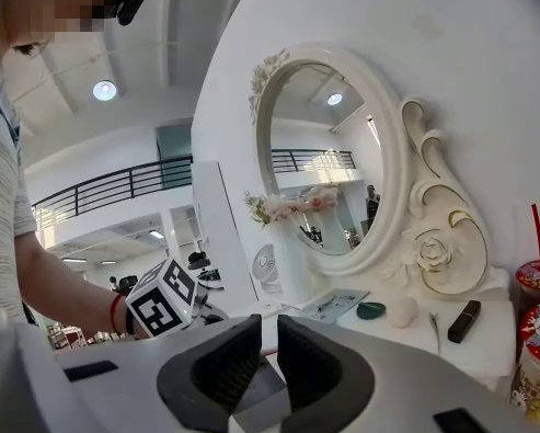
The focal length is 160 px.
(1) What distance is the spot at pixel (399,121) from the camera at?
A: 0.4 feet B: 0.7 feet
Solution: B
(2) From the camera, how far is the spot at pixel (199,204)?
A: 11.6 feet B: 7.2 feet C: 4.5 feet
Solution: C
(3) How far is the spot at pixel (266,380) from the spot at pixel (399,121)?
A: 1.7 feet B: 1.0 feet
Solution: A
